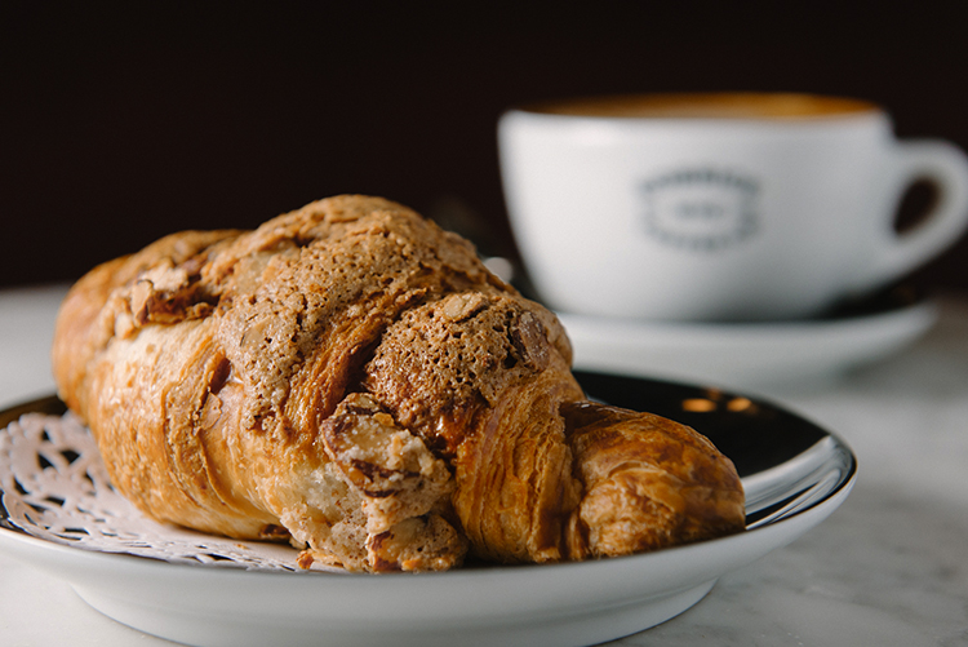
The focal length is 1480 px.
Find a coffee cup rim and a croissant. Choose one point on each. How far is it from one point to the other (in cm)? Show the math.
Coffee cup rim: at (702, 100), depth ≈ 47.6 cm
Croissant: at (367, 402), depth ≈ 26.9 cm
Offset in the image plane ≈ 12.6 cm
Depth offset = 47.6 − 26.9 = 20.7 cm
Straight-line distance = √(offset in the image plane² + depth offset²) = √(12.6² + 20.7²) = 24.2 cm
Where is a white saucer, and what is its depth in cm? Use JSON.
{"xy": [746, 348], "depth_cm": 38.0}
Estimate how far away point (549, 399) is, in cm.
27.7
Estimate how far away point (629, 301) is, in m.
0.42
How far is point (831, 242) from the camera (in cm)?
41.6
